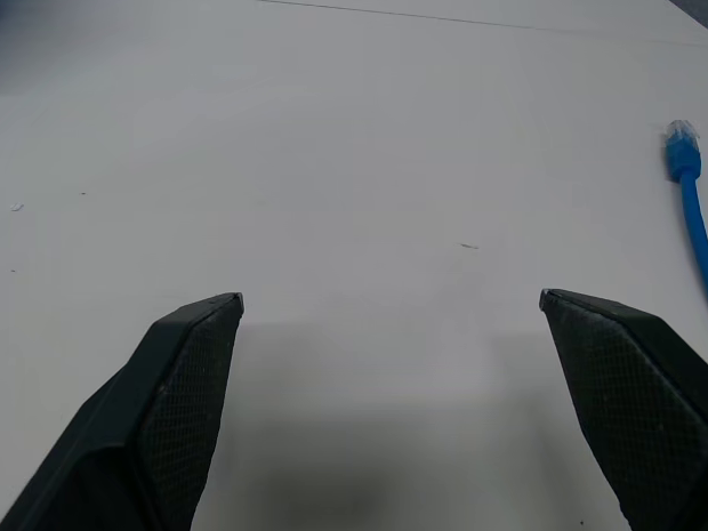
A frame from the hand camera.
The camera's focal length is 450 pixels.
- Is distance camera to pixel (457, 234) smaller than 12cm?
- nope
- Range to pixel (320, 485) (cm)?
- approx. 9.8cm
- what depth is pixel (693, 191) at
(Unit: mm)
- approx. 183mm
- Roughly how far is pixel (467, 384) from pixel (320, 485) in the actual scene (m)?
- approx. 0.046m
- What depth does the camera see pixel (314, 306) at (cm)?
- approx. 12.9cm
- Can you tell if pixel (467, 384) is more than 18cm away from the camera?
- nope
